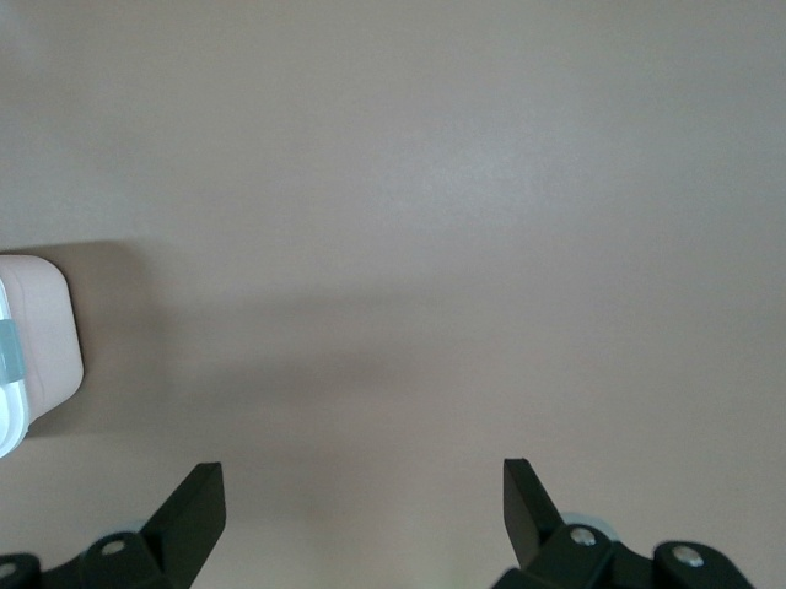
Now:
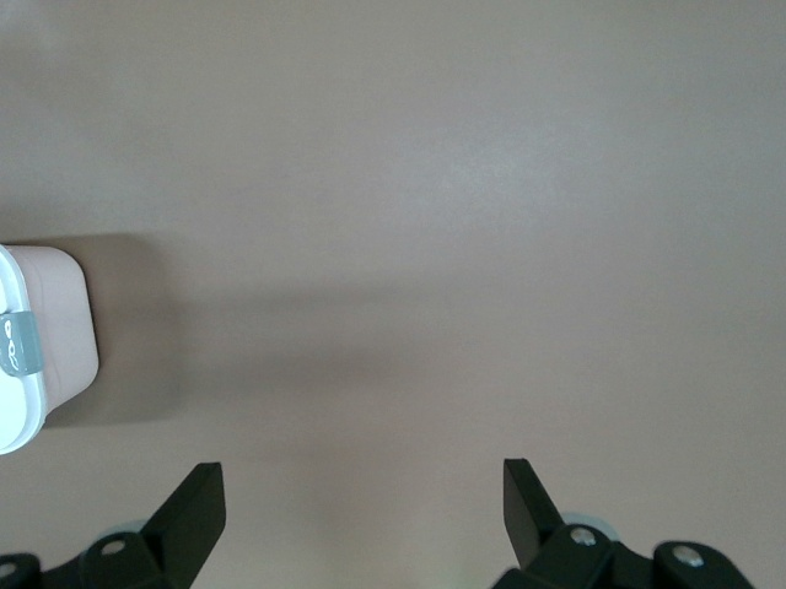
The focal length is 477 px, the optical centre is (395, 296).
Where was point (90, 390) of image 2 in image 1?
[75, 398]
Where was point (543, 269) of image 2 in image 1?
[523, 268]
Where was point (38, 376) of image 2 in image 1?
[20, 384]
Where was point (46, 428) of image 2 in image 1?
[29, 437]
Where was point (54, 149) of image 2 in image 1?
[34, 157]
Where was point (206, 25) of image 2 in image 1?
[185, 32]
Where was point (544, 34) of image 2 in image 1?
[519, 38]
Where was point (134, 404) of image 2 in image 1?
[120, 411]
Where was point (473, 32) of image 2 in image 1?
[449, 36]
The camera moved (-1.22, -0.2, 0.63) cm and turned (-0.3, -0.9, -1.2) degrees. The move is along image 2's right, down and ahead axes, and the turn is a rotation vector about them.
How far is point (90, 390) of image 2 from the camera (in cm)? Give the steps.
Match in image 1: (75, 398)
Lens distortion: small
Without the rotation = (75, 398) rotated by (0.3, 0.9, 1.2) degrees = (84, 388)
Shift in x = 84 - 90 = -6 px, too small to triangulate
Estimated depth ~ 64.4 cm
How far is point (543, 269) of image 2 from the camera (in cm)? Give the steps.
Match in image 1: (523, 268)
Lens distortion: small
Without the rotation = (523, 268) rotated by (0.3, 0.9, 1.2) degrees = (532, 268)
Shift in x = 532 - 543 = -11 px
Pixels from centre = 532 - 395 = 137 px
Depth = (focal length * move right - pixels from centre * move ahead) / shift = (477 * (-1.22) - 137 * 0.63) / (-11) = (-581.94 - 86.31) / (-11) = -668.25 / (-11) = 60.8 cm
